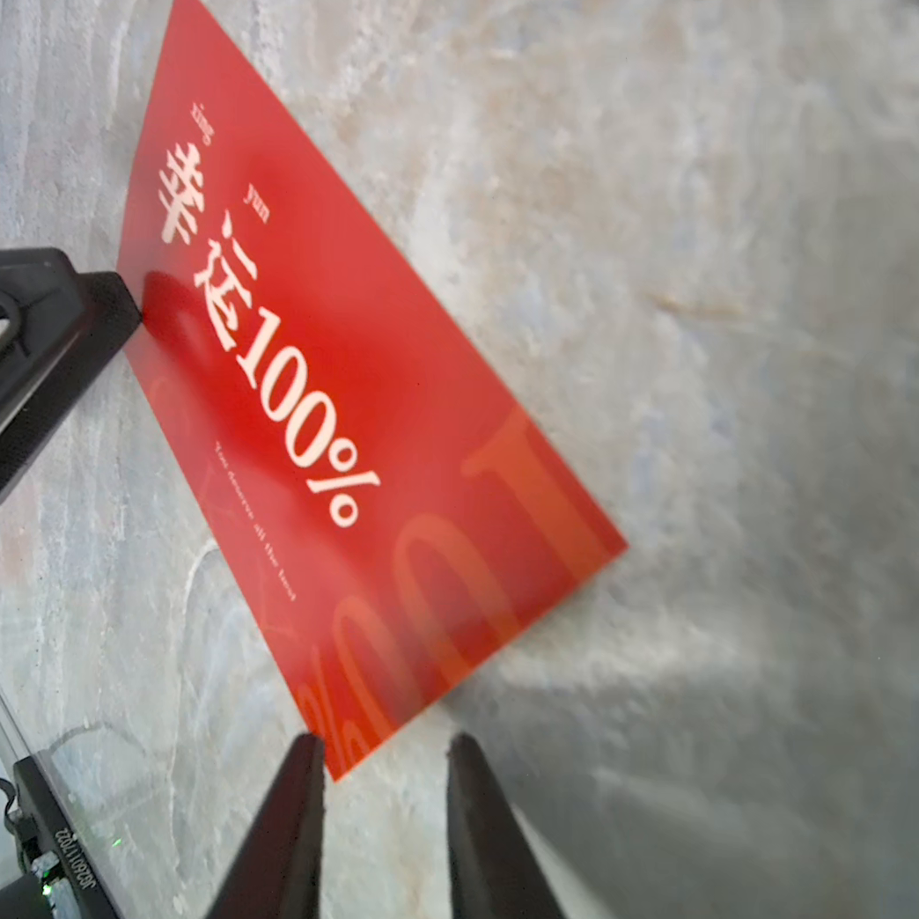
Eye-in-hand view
How far are the pincers' tips from the red card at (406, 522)? (Unit: cm)

approximately 4cm

